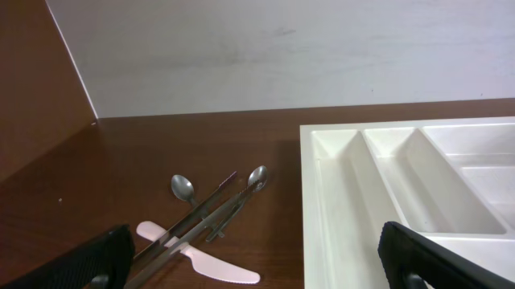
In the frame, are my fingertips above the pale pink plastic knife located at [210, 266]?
Yes.
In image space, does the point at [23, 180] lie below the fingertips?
No.
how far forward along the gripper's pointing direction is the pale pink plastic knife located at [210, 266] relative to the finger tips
About 11.9 centimetres.
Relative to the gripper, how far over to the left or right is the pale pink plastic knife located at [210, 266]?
Left by 5.1 centimetres.
